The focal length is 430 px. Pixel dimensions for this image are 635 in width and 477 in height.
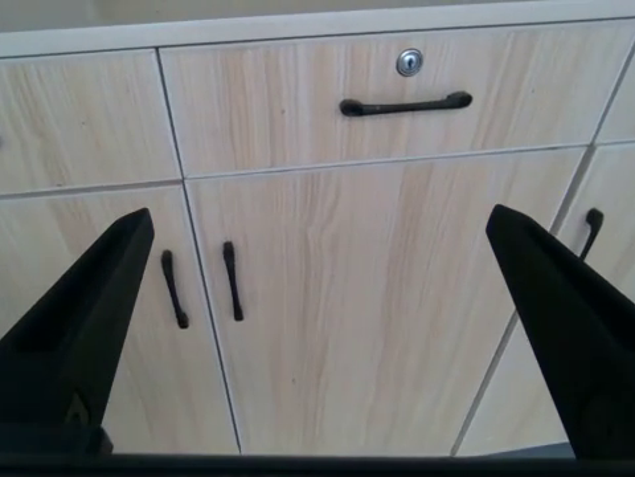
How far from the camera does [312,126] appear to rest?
1.441 ft

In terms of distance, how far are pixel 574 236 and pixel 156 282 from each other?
1.841 ft

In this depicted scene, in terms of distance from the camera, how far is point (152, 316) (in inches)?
22.95

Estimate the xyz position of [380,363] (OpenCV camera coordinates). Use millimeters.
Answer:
(106, 214, 751)

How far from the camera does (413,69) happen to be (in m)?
0.419

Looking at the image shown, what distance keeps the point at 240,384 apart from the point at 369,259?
1.075 ft

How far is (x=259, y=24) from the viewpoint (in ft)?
1.201

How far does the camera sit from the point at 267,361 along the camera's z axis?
693mm

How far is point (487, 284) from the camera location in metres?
0.659

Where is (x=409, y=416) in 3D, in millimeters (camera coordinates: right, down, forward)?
(185, 361, 892)

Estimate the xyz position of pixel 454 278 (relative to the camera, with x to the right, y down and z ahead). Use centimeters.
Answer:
(19.6, 5.8, 64.0)

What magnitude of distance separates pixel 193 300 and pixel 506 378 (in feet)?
1.904

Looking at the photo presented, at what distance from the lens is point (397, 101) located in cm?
43.8

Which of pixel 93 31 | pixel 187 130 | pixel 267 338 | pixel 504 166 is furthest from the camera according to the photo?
pixel 267 338

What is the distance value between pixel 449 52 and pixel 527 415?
0.814 meters

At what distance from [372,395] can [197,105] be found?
0.627m

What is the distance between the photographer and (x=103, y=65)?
0.362m

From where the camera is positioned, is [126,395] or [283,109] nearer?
[283,109]

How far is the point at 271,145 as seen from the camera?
0.444 meters

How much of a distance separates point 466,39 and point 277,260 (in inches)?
12.57

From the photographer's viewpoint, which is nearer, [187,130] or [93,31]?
[93,31]

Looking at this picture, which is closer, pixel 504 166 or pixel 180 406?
pixel 504 166

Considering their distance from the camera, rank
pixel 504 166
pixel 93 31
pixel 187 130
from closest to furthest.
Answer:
pixel 93 31
pixel 187 130
pixel 504 166
